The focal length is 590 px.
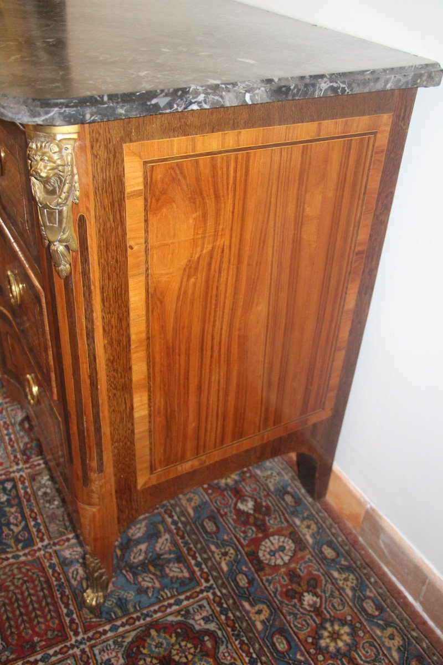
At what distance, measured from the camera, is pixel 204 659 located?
3.92 ft

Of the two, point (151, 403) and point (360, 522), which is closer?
point (151, 403)

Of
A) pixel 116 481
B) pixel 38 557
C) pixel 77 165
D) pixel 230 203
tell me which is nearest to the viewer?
pixel 77 165

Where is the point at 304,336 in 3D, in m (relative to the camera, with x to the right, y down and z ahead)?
(0.17, 0.01, 1.20)

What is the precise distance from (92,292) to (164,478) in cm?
47

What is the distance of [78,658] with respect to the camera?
3.89 ft

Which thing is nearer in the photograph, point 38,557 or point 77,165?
point 77,165

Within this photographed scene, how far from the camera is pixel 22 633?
4.02ft

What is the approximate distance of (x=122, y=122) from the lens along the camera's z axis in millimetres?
785

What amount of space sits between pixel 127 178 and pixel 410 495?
93 cm

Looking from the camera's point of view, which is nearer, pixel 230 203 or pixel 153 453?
pixel 230 203

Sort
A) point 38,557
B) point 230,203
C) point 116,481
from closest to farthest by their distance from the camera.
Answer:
point 230,203, point 116,481, point 38,557

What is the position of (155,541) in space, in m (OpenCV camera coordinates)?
(-0.16, 0.50, 1.43)

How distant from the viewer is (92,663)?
46.3 inches

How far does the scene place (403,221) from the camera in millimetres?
1171

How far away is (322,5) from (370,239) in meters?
0.52

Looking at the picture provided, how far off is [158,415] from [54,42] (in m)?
0.67

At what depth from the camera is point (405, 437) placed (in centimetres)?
130

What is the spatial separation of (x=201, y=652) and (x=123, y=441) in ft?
1.60

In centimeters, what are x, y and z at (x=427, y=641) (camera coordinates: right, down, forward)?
(43, 65, 125)

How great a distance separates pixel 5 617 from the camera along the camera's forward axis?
1250 mm

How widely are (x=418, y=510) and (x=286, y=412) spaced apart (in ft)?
1.19

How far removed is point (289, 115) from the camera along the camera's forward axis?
0.92 metres
